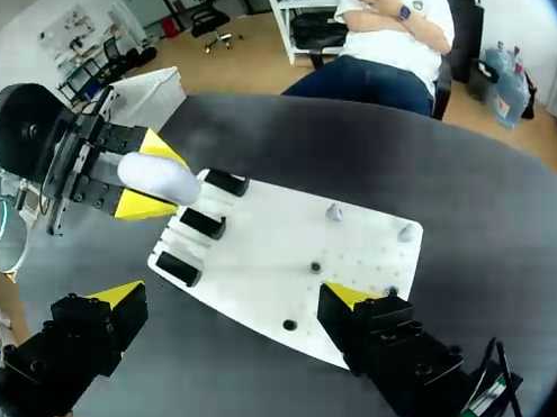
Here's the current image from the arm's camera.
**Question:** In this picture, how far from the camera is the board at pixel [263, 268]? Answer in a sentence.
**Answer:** The camera depth at the board at pixel [263, 268] is 0.242 m.

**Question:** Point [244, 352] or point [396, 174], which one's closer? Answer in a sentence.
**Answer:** In the comparison between point [396, 174] and point [244, 352], the closer to the camera is point [244, 352].

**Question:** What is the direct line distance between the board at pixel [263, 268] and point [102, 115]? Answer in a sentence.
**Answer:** distance from the board at pixel [263, 268] to point [102, 115] is roughly 0.213 m

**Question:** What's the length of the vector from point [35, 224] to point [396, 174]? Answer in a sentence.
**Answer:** The straight-line distance between point [35, 224] and point [396, 174] is 0.860 m.

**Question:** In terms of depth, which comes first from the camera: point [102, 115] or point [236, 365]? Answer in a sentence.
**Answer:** For point [102, 115] versus point [236, 365], closer to the camera is point [102, 115].

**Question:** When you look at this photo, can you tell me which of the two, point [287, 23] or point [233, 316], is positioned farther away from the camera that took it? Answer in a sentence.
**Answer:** Depth comparison of point [287, 23] and point [233, 316]: the farther is point [287, 23].

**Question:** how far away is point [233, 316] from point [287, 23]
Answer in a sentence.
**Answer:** In the real scene, point [287, 23] and point [233, 316] are separated by 2.103 m, point to point.

